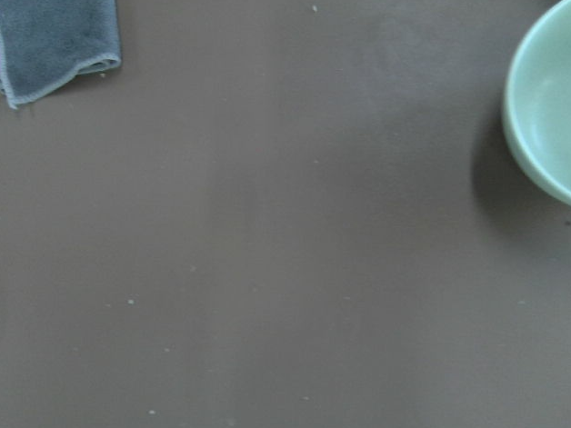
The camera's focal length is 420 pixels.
**Question:** How far away does the spot at pixel x=20, y=268 sit from the point where this was shot?
**Answer:** ~342 millimetres

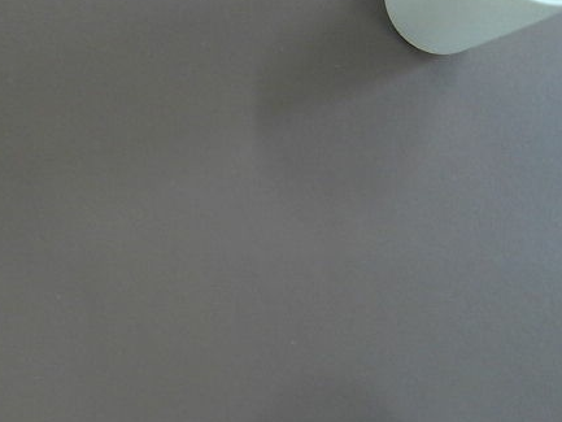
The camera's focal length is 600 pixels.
**Question:** How far away does the spot at pixel x=319, y=143 sit from the point where this was shot?
**Answer:** ~290 millimetres

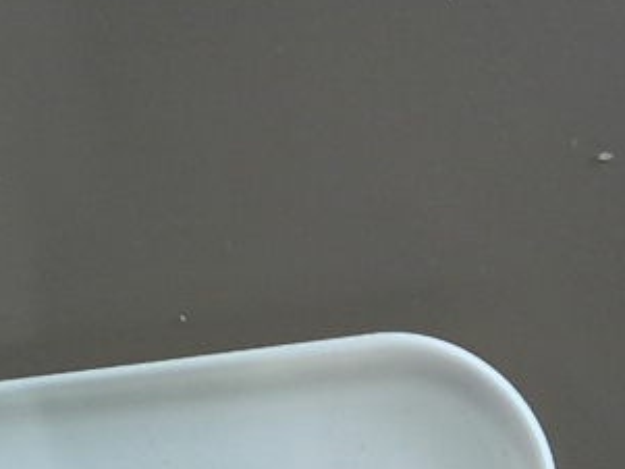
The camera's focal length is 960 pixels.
**Question:** How far away does the spot at pixel x=623, y=1 sit from the point where this was shot?
**Answer:** ~210 millimetres

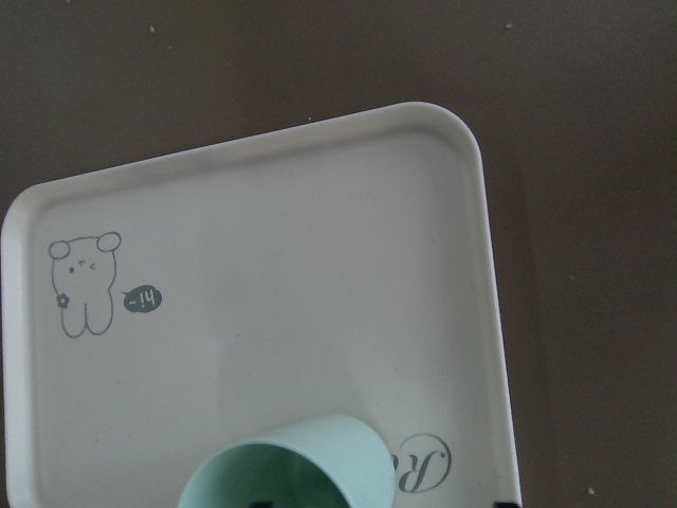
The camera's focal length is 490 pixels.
**Question:** How far away does the spot at pixel x=651, y=183 sit from the point where this was shot?
**Answer:** ~211 millimetres

